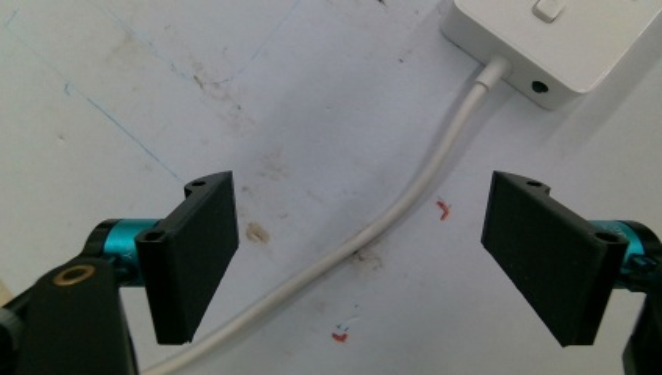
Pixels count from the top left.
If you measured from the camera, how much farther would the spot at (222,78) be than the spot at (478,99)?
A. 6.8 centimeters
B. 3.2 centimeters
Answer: B
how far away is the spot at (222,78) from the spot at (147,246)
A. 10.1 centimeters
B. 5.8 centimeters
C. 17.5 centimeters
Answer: C
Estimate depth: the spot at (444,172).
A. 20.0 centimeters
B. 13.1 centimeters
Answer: A
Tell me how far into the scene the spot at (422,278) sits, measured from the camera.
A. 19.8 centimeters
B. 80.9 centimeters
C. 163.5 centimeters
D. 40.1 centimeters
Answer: A
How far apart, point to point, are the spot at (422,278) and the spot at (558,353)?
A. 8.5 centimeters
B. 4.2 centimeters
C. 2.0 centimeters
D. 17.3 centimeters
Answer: A
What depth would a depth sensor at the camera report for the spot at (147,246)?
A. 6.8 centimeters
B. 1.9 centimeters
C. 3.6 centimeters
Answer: A
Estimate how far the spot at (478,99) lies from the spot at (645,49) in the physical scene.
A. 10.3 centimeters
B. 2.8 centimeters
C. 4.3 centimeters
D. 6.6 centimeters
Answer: A
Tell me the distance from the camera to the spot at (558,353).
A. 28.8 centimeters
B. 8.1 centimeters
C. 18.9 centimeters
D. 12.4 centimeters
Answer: C
